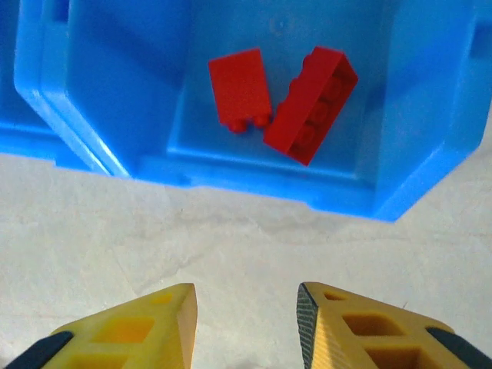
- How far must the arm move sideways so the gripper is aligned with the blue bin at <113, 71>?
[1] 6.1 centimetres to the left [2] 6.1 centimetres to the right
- 1
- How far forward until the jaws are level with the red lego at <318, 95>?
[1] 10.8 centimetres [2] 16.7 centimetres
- 1
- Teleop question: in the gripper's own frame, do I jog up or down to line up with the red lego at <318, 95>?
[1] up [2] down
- 1
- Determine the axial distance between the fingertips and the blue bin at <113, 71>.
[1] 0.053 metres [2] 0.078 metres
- 2
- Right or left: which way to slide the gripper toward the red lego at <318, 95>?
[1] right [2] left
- 1
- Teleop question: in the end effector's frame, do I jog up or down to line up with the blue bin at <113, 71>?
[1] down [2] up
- 2
